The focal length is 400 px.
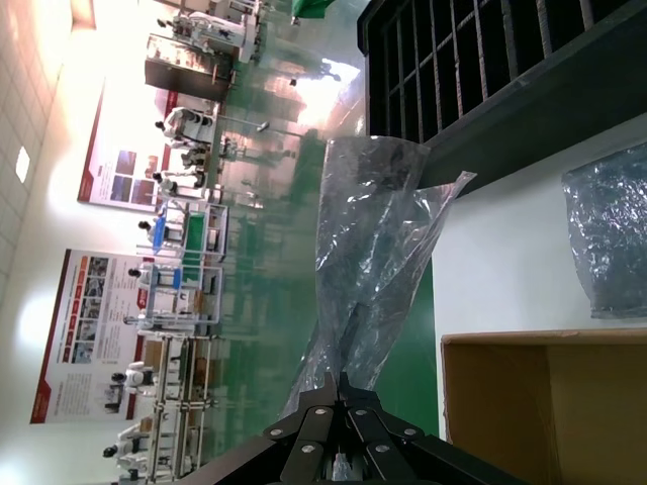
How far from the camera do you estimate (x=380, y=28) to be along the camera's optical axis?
68.3 centimetres

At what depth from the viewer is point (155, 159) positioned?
7.169m

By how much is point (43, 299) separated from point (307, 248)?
5.331 m

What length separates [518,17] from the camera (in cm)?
43.4

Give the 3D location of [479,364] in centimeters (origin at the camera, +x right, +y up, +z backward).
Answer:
(16.8, -13.1, -41.8)

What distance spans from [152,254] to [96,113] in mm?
2689

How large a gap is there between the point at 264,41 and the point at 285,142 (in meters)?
2.389

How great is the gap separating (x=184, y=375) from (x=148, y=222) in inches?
102.89

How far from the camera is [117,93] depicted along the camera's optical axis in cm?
708.9

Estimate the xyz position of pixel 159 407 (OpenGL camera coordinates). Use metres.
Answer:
(-2.371, -2.452, -5.778)

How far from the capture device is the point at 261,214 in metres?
4.989

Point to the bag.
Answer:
[374, 232]

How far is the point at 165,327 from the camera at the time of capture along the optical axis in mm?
6387

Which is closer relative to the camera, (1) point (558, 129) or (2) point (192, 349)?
(1) point (558, 129)

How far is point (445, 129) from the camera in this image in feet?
1.516

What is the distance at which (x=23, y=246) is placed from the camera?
20.870ft

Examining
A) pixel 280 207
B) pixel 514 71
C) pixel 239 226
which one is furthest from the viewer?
pixel 239 226
